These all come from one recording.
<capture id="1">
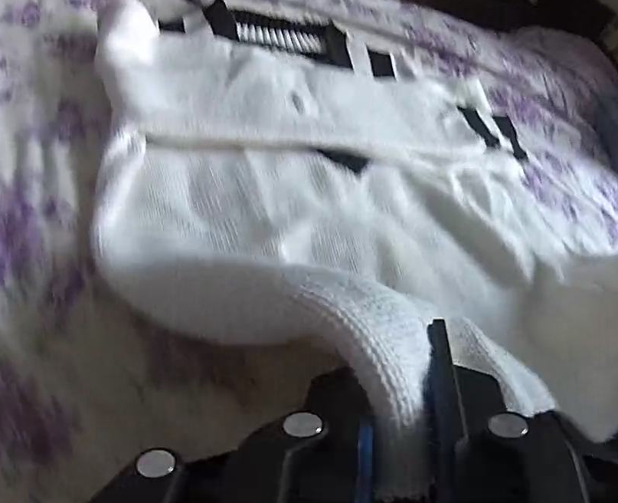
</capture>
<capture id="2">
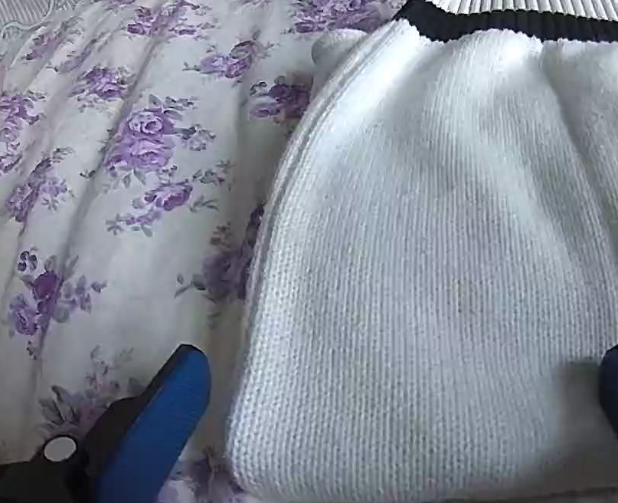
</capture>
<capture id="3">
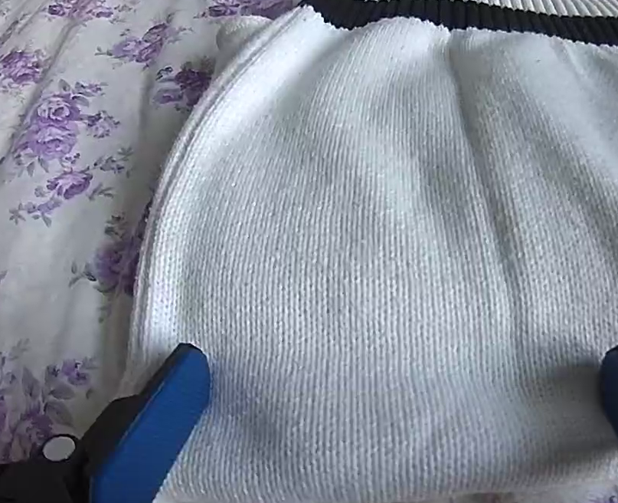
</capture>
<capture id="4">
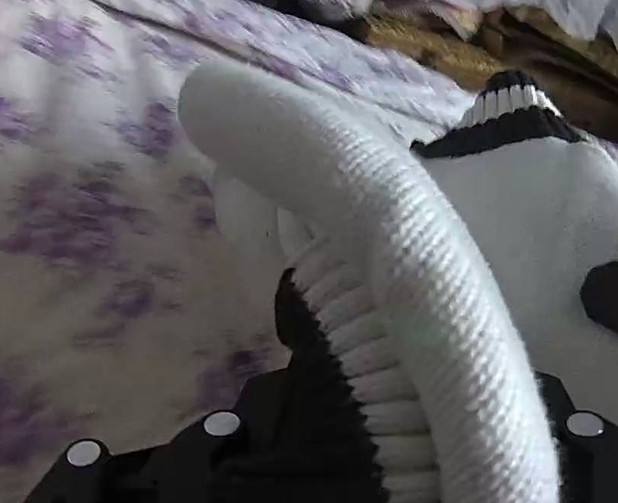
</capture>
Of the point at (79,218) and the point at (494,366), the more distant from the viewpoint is the point at (79,218).
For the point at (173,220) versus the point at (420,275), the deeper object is the point at (173,220).
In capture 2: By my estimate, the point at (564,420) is 0.093 m from the camera.
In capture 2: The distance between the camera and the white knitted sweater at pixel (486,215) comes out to 0.129 m.
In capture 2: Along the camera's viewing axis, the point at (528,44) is 0.185 m out.
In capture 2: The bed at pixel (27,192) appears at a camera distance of 0.222 m.
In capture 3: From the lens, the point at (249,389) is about 0.110 m away.
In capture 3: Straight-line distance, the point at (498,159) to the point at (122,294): 0.130 m.
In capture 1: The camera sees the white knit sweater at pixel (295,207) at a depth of 0.260 m.
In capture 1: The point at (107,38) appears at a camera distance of 0.289 m.
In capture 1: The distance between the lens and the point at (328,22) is 0.446 m.
